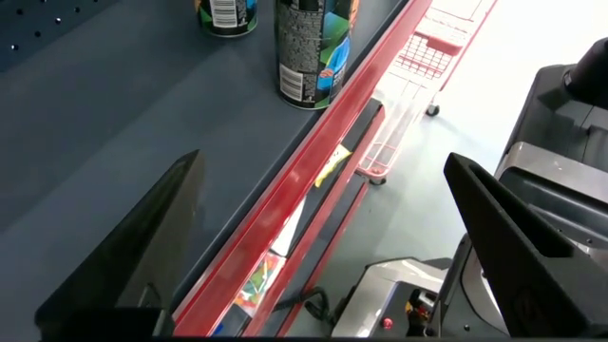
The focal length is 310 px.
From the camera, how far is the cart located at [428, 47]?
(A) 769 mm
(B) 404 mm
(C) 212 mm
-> A
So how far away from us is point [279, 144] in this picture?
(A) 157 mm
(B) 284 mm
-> B
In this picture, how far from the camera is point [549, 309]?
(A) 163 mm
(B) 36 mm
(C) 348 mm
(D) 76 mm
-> D
